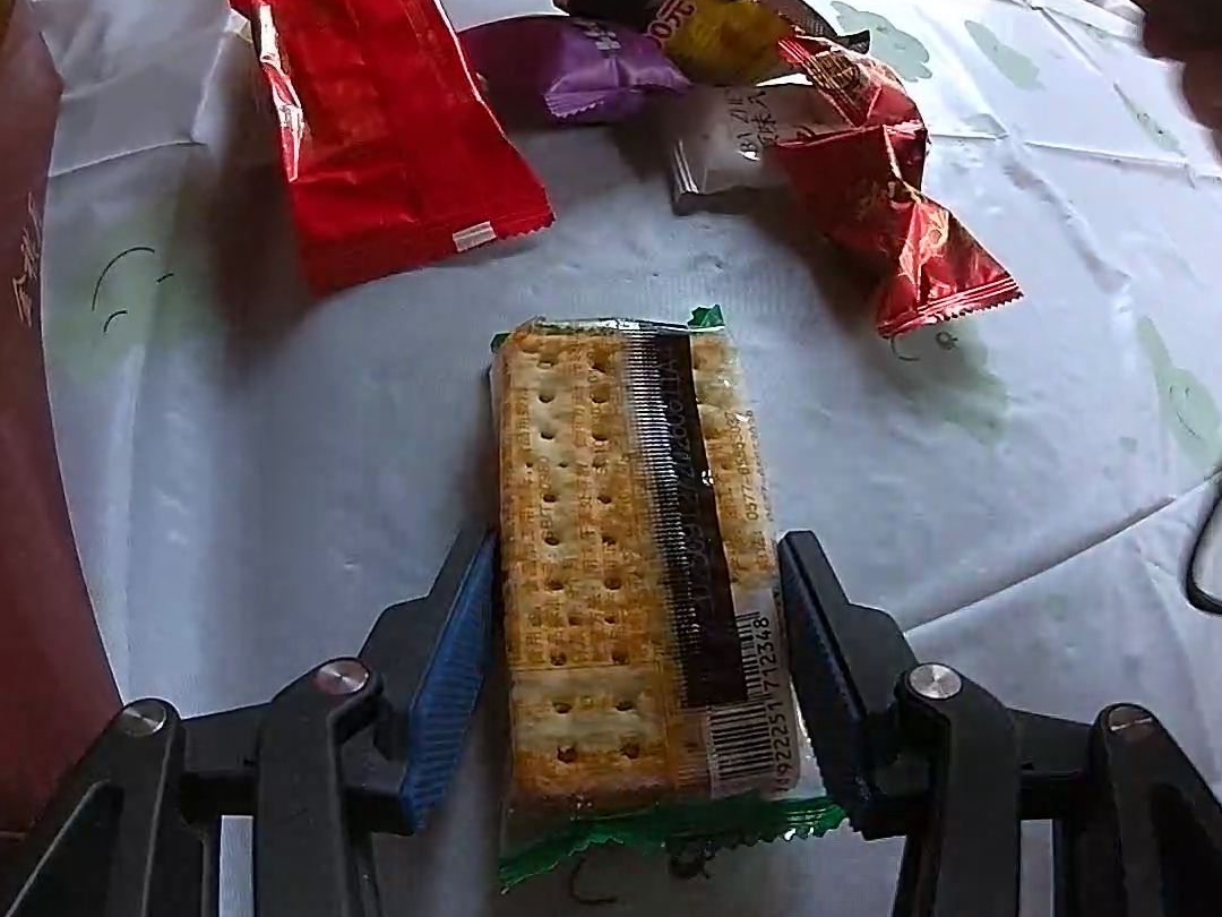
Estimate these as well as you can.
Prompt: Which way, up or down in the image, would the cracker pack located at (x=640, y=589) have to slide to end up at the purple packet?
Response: Up

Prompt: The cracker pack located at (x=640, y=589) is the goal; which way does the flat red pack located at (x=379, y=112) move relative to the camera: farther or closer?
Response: Closer

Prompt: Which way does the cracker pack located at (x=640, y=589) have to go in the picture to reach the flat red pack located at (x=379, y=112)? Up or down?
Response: Up

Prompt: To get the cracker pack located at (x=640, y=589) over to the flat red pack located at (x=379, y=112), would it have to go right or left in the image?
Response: Left

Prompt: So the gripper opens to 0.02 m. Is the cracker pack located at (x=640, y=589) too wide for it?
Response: Yes

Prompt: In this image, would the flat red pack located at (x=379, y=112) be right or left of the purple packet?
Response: Left

